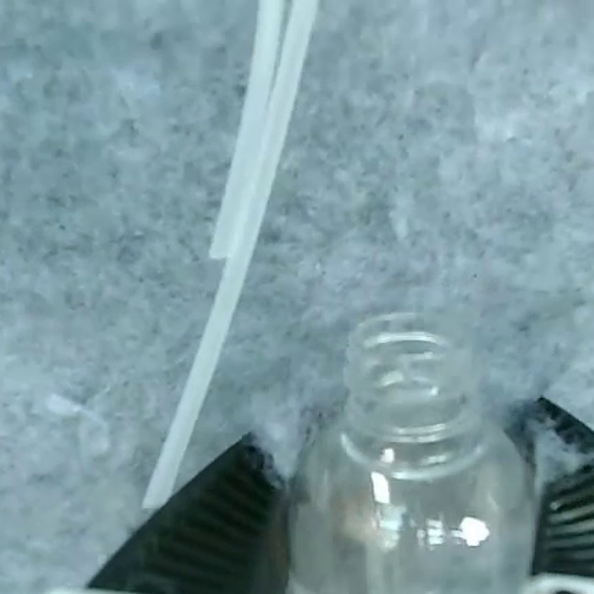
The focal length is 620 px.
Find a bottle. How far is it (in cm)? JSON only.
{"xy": [368, 549], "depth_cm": 10.7}
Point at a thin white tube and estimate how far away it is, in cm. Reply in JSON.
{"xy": [202, 366], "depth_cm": 11.6}
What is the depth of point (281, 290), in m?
0.109
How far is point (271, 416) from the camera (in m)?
0.120
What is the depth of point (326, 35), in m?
0.092
